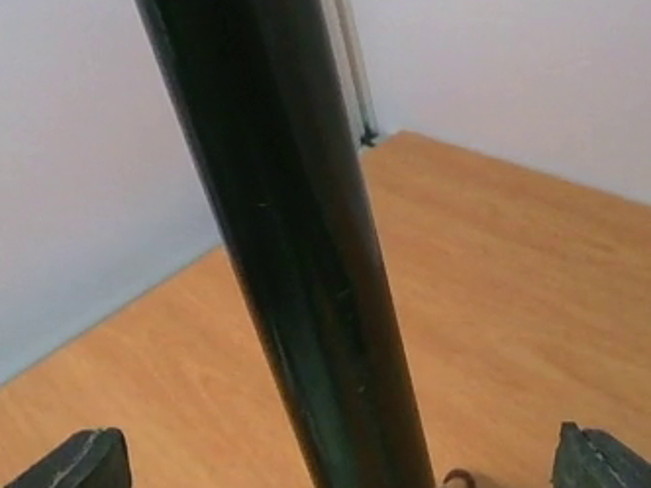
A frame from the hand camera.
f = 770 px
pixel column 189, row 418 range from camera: 57.2 cm.
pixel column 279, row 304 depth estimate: 8.5 cm.
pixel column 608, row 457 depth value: 8.2 cm.
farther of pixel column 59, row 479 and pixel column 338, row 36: Pixel column 338, row 36.
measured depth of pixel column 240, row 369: 60.1 cm.
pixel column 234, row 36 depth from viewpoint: 6.7 cm.
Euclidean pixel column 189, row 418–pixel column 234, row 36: 53.4 cm.
